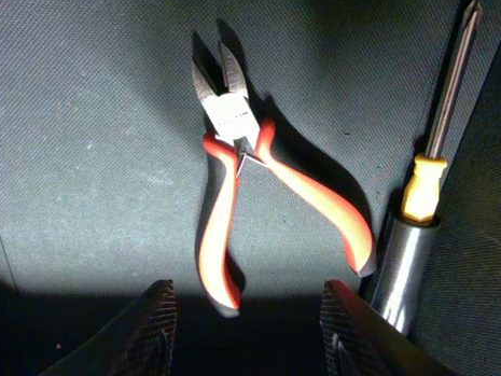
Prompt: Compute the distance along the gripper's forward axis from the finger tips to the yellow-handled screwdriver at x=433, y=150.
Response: around 5.0cm

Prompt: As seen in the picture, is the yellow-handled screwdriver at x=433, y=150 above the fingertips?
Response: yes

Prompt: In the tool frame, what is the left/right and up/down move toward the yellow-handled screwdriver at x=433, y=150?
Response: 6.8cm right, then 2.8cm up

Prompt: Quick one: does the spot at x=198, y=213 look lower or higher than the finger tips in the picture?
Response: higher

